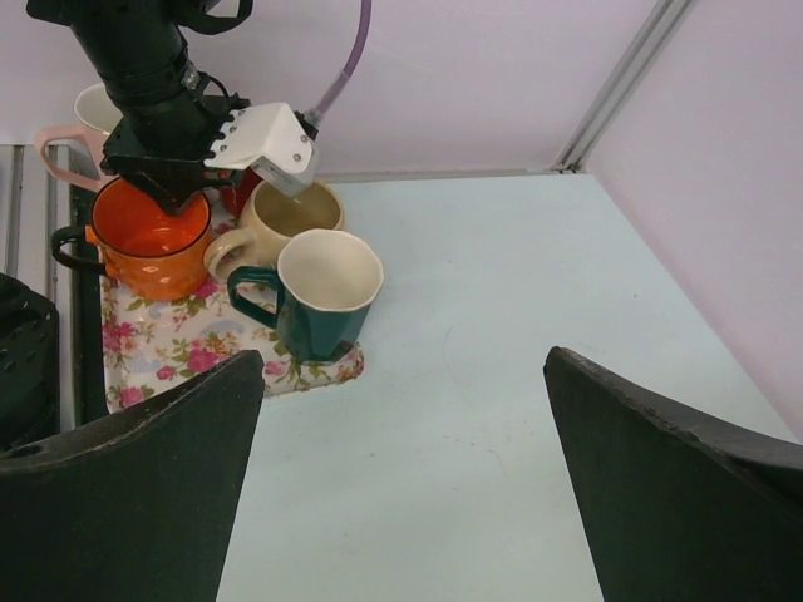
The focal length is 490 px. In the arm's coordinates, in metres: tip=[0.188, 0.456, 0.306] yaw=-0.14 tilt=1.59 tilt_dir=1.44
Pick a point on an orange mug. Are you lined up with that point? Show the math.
Orange mug: at (151, 238)
Spot straight below the gripper: (303, 568)
Offset right in the image ≈ -0.177 m
Offset up in the image ≈ 0.248 m
Image right, in the arm's axes = (cos(yaw), sin(yaw)) = (cos(-0.14), sin(-0.14)) = (0.990, -0.140)
Image up, in the arm's axes = (-sin(yaw), cos(yaw)) = (0.140, 0.990)
Move = offset right · image right + offset up · image up = -0.177 · (0.990, -0.140) + 0.248 · (0.140, 0.990) = (-0.141, 0.270) m
Goal = tip + move = (0.188, 0.456) + (-0.141, 0.270) = (0.047, 0.726) m
Distance to move = √((-0.141)² + 0.270²) = 0.305 m
Lined up (within 0.02 m)? 0.305 ≥ 0.02, so no
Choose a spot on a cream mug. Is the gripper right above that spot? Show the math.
Cream mug: at (282, 216)
Spot straight below the gripper: (303, 568)
Offset right in the image ≈ -0.069 m
Offset up in the image ≈ 0.301 m
Image right, in the arm's axes = (cos(yaw), sin(yaw)) = (cos(-0.14), sin(-0.14)) = (0.990, -0.140)
Image up, in the arm's axes = (-sin(yaw), cos(yaw)) = (0.140, 0.990)
Move = offset right · image right + offset up · image up = -0.069 · (0.990, -0.140) + 0.301 · (0.140, 0.990) = (-0.026, 0.308) m
Goal = tip + move = (0.188, 0.456) + (-0.026, 0.308) = (0.162, 0.764) m
Distance to move = √((-0.026)² + 0.308²) = 0.309 m
Lined up (within 0.02 m)? 0.309 ≥ 0.02, so no
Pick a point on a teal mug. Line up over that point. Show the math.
Teal mug: at (320, 295)
Spot straight below the gripper: (303, 568)
Offset right in the image ≈ -0.021 m (as if seen from straight overhead; perspective puts the point's pixel right of the landing spot)
Offset up in the image ≈ 0.173 m
Image right, in the arm's axes = (cos(yaw), sin(yaw)) = (cos(-0.14), sin(-0.14)) = (0.990, -0.140)
Image up, in the arm's axes = (-sin(yaw), cos(yaw)) = (0.140, 0.990)
Move = offset right · image right + offset up · image up = -0.021 · (0.990, -0.140) + 0.173 · (0.140, 0.990) = (0.003, 0.174) m
Goal = tip + move = (0.188, 0.456) + (0.003, 0.174) = (0.191, 0.630) m
Distance to move = √(0.003² + 0.174²) = 0.174 m
Lined up before moving (within 0.02 m)? 0.174 ≥ 0.02, so no
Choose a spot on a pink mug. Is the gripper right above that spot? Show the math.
Pink mug: at (69, 131)
Spot straight below the gripper: (303, 568)
Offset right in the image ≈ -0.245 m
Offset up in the image ≈ 0.285 m
Image right, in the arm's axes = (cos(yaw), sin(yaw)) = (cos(-0.14), sin(-0.14)) = (0.990, -0.140)
Image up, in the arm's axes = (-sin(yaw), cos(yaw)) = (0.140, 0.990)
Move = offset right · image right + offset up · image up = -0.245 · (0.990, -0.140) + 0.285 · (0.140, 0.990) = (-0.203, 0.316) m
Goal = tip + move = (0.188, 0.456) + (-0.203, 0.316) = (-0.015, 0.772) m
Distance to move = √((-0.203)² + 0.316²) = 0.376 m
Lined up (within 0.02 m)? 0.376 ≥ 0.02, so no
